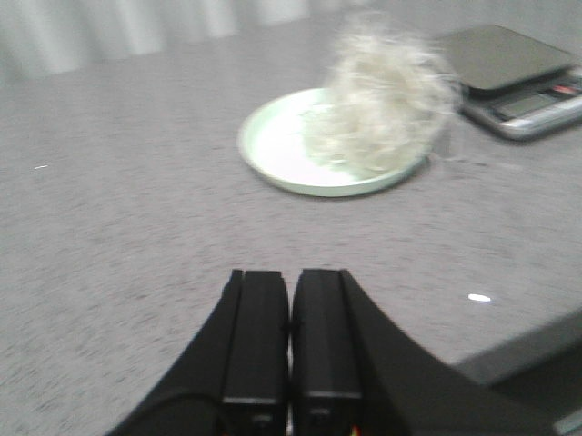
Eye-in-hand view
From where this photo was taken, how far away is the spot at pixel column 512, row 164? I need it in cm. 39.6 centimetres
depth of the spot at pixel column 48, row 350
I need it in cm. 29.6 centimetres
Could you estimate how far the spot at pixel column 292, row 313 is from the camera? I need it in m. 0.103 metres
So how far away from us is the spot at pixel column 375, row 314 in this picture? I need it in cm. 9.0 centimetres
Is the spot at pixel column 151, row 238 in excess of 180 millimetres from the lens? yes
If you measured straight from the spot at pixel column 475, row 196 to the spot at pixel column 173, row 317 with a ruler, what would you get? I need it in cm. 25.4 centimetres
